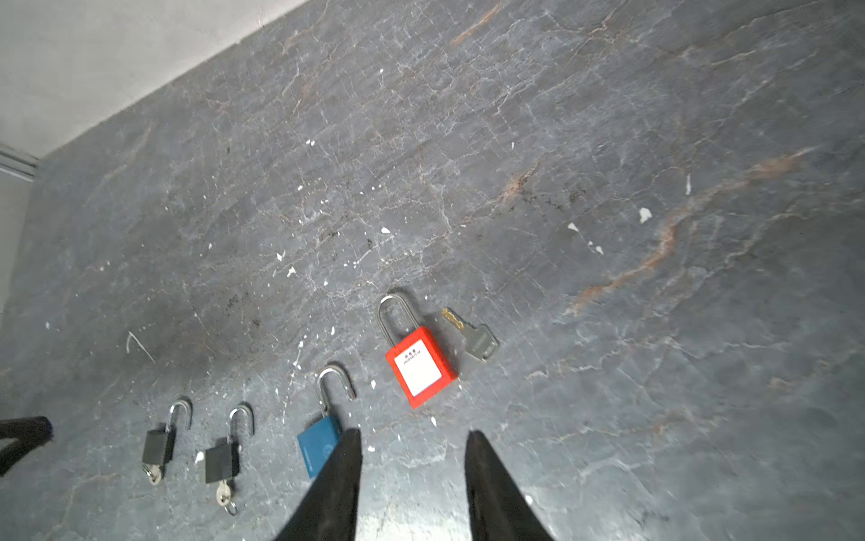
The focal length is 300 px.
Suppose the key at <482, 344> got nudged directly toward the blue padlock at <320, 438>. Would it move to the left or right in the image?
left
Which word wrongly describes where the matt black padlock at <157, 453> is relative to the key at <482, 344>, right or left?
right
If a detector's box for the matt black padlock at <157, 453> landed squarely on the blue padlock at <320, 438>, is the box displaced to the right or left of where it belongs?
right
